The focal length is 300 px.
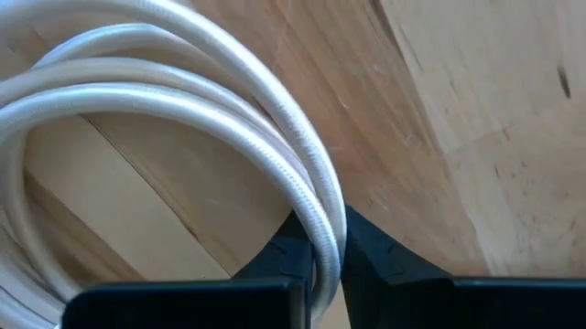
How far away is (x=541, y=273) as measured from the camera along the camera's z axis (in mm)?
115

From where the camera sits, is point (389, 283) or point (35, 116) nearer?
point (389, 283)

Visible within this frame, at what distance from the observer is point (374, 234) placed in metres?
0.079

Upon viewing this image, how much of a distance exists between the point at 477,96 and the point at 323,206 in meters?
0.054

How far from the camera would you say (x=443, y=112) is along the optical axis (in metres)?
0.086

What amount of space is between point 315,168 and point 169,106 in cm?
4.1

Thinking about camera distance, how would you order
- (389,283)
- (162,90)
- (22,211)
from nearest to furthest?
(389,283), (162,90), (22,211)

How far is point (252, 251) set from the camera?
107mm

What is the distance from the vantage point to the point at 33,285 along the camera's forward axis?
4.20 inches

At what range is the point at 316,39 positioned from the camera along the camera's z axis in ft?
0.253

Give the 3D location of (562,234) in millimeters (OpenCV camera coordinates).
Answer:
(96, 26, 107)

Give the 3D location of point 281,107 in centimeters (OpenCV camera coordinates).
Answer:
(-0.5, -1.5, 7.6)

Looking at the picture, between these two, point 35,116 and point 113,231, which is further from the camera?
point 113,231

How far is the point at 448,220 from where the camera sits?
10.3 centimetres

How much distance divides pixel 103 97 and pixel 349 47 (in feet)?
0.211

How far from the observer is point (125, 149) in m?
0.091

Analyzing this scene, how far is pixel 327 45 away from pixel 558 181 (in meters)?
0.089
